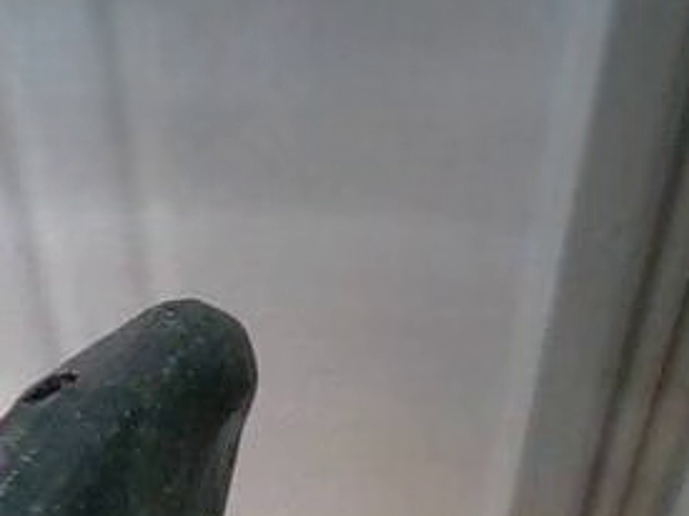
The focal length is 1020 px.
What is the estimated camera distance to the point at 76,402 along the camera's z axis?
0.254 feet

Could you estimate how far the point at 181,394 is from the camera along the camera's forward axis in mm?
87

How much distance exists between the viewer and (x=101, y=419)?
0.076 meters

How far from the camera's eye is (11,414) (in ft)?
0.255

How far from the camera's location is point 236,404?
101mm

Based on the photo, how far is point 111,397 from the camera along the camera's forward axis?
79 millimetres

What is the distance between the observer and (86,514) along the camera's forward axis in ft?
0.228

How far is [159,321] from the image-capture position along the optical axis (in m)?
0.097

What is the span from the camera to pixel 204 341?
3.76 inches
